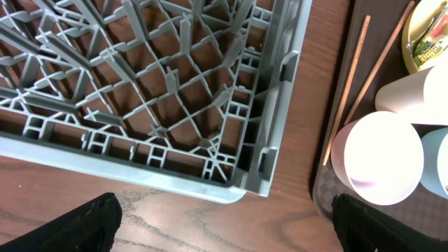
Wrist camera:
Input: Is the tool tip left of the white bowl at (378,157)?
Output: Yes.
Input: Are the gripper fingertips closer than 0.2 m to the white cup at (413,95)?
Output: No.
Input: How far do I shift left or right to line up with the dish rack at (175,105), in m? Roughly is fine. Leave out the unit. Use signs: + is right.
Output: -0.06
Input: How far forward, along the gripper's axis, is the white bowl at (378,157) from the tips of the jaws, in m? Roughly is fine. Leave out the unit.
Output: 0.20
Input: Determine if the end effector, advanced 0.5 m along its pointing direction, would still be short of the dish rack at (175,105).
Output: No.
